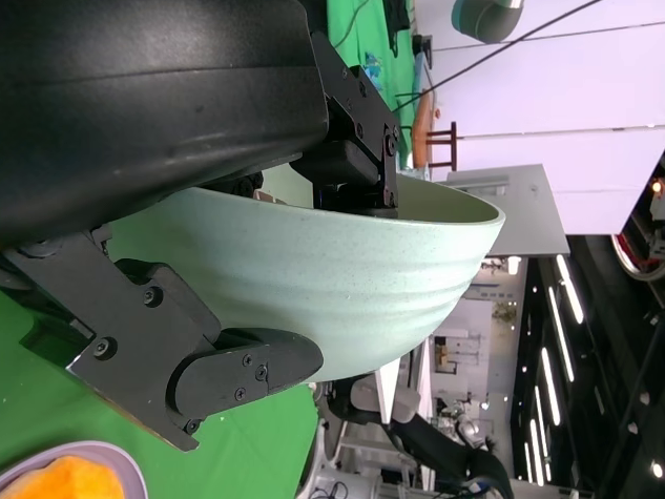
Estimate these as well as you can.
[request] Which object has the greater depth, pixel (44, 152) or pixel (476, 385)?
[reply] pixel (476, 385)
[request] Work out whether pixel (572, 120) or pixel (495, 351) is the more distant one.
[reply] pixel (495, 351)
[request] In this picture, how far from the camera is pixel (255, 41), in cm? Just the number.
[reply] 7.5
[request] Pixel (245, 118) — depth, in cm? Just the number.
[reply] 7.5
[request] What is the depth value of pixel (264, 317), in cm? Just the number.
[reply] 12.7
[request] So how far is pixel (255, 41) from pixel (245, 118), in cm? Just the number.
[reply] 1.4
